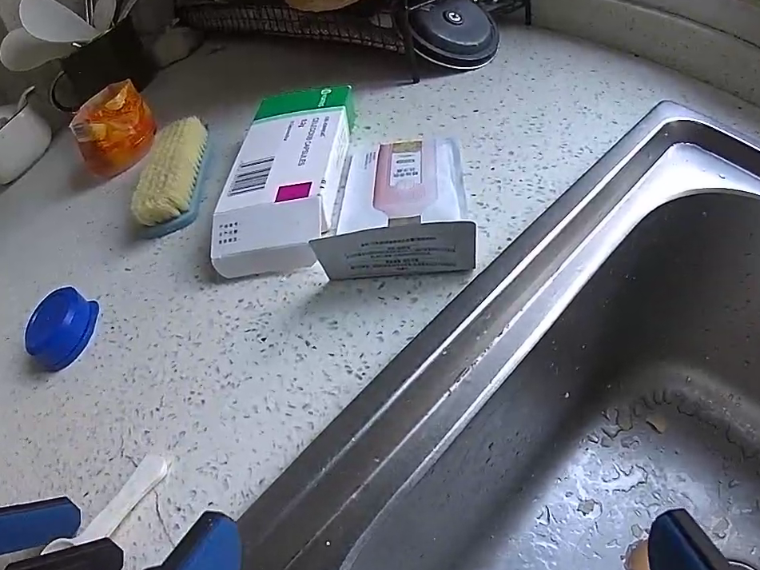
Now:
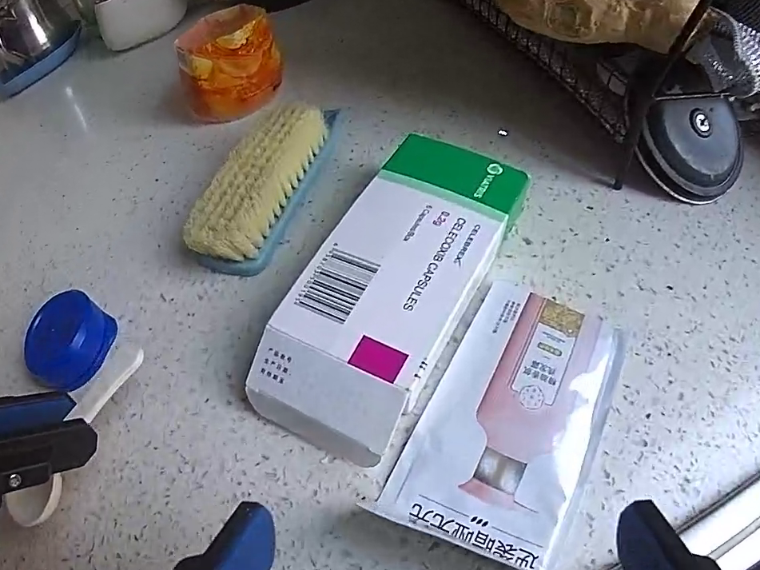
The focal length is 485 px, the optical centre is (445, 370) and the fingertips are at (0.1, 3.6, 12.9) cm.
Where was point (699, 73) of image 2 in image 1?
out of view
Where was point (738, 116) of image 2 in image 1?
[485, 7]
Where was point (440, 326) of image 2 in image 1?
[326, 165]
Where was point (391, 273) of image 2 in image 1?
[282, 156]
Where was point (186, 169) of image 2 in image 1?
[110, 206]
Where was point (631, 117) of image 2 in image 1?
[402, 32]
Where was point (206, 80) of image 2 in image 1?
[104, 139]
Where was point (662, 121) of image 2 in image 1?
[423, 24]
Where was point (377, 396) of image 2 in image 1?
[301, 209]
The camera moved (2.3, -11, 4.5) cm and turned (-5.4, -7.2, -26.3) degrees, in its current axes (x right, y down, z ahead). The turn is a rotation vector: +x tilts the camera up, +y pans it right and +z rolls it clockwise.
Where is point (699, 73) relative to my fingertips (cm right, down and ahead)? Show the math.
In image 1: out of view, so can't triangulate
Estimated depth ≈ 16.2 cm
Right of the camera ≈ 11.2 cm
Down from the camera ≈ -13.1 cm
From the fingertips = (right, down, depth) − fingertips = (11.2, -13.1, 16.2) − (0.1, 3.6, 12.9) = (11.1, -16.7, 3.3) cm
Would the fingertips close on that exact spot? no
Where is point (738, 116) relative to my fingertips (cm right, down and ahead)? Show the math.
In image 1: (485, 7)
Lens distortion: too large to triangulate
Estimated depth ≈ 21.7 cm
Right of the camera ≈ 17.2 cm
Down from the camera ≈ -14.9 cm
From the fingertips = (right, down, depth) − fingertips = (17.2, -14.9, 21.7) − (0.1, 3.6, 12.9) = (17.1, -18.5, 8.8) cm
Would the fingertips close on that exact spot? no
